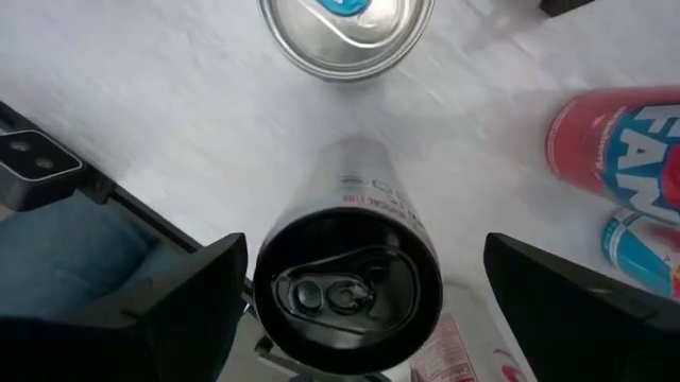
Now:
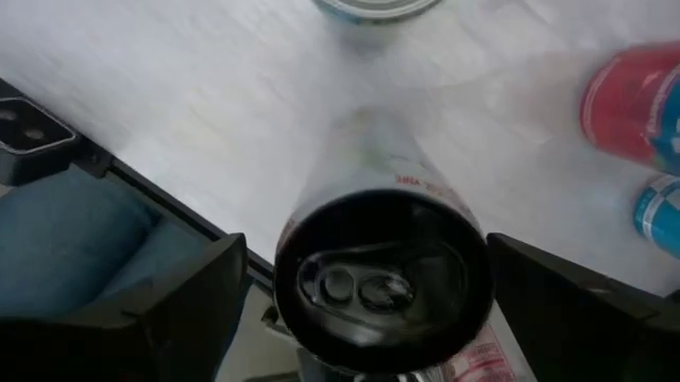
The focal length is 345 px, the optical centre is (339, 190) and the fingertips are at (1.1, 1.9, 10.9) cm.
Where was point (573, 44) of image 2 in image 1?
[538, 85]
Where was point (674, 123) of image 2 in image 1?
[616, 161]
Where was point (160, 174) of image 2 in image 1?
[158, 201]
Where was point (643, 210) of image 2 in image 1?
[609, 238]
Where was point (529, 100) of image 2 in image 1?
[500, 135]
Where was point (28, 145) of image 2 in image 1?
[38, 174]
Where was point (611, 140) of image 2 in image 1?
[570, 173]
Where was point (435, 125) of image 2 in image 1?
[416, 156]
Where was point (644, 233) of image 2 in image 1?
[611, 261]
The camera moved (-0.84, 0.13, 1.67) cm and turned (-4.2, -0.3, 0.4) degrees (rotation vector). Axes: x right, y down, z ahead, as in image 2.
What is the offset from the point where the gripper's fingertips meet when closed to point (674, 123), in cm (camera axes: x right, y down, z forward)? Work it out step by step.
Same point in image 1: (616, 161)
Lens distortion: small
Corrected for the turn = (616, 161) rotated by (4.2, 0.3, -0.4) degrees = (621, 133)
Disparity in x = 621 − 674 = -53 px
Pixels from centre = 621 − 339 = 282 px
Depth = (focal length × move right − pixels from centre × move ahead) / disparity = (345 × (-0.84) − 282 × 1.67) / (-53) = (-289.8 − 470.94) / (-53) = -760.74 / (-53) = 14.4 cm
Right of the camera = (x − centre x) × depth / focal length = (674 − 339) × 14.4 / 345 = 14.0 cm
Down from the camera = (y − centre y) × depth / focal length = (123 − 190) × 14.4 / 345 = -2.8 cm
Offset = (right, down, depth) − fingertips = (14.0, -2.8, 14.4) − (1.1, 1.9, 10.9) = (12.9, -4.7, 3.5) cm
Between the fingers? no
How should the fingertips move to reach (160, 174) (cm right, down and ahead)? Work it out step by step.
Same point in image 1: (158, 201)
Lens distortion: small
Corrected for the turn = (158, 201) rotated by (4.2, 0.3, -0.4) degrees = (160, 177)
Disparity in y = 177 − 174 = 3 px, too small to triangulate
Estimated depth ≈ 25.1 cm
Right of the camera = (x − centre x) × depth / focal length = (160 − 339) × 25.1 / 345 = -13.0 cm
Down from the camera = (y − centre y) × depth / focal length = (174 − 190) × 25.1 / 345 = -1.2 cm
Offset = (right, down, depth) − fingertips = (-13.0, -1.2, 25.1) − (1.1, 1.9, 10.9) = (-14.1, -3.1, 14.2) cm
Between the fingers? no
